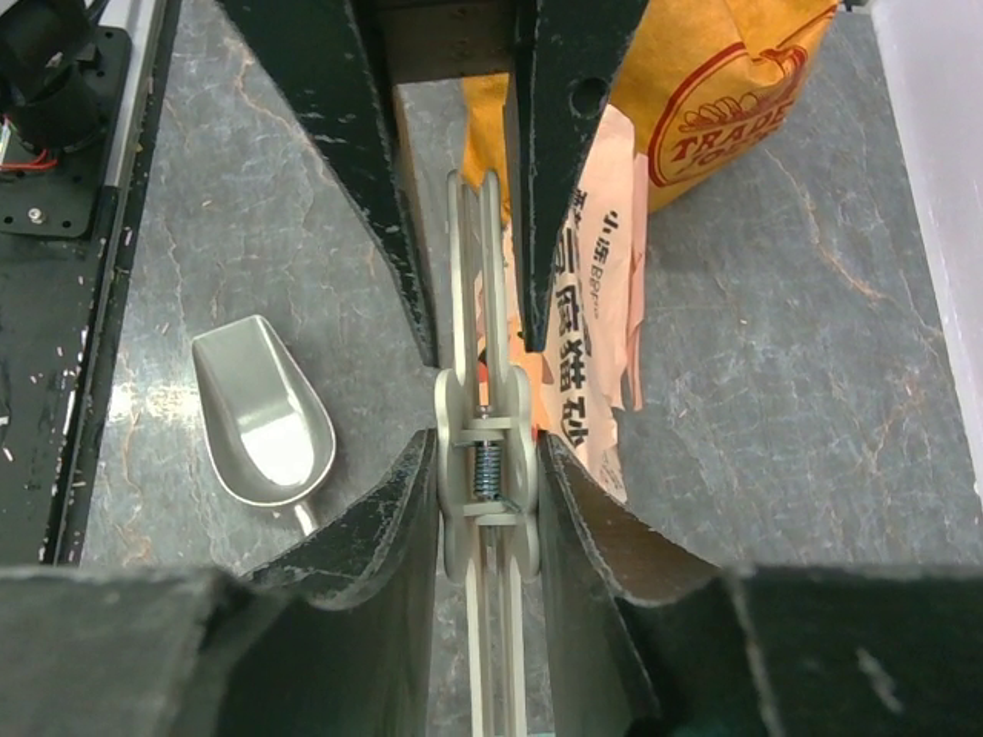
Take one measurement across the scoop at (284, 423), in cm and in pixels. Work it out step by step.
True size ~ 8.1 cm
Edges: (209, 449), (325, 410)
Size in the image = sqrt((325 - 209)**2 + (449 - 410)**2) = 122 px
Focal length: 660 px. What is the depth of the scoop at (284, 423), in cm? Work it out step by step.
Depth = focal length * true size / size in the image = 660 * 8.1 / 122 = 43.8 cm
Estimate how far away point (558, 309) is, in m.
0.380
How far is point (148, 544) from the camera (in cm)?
45.0
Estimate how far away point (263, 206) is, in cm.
53.9
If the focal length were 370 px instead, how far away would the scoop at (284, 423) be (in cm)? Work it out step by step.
Depth = focal length * true size / size in the image = 370 * 8.1 / 122 = 24.6 cm
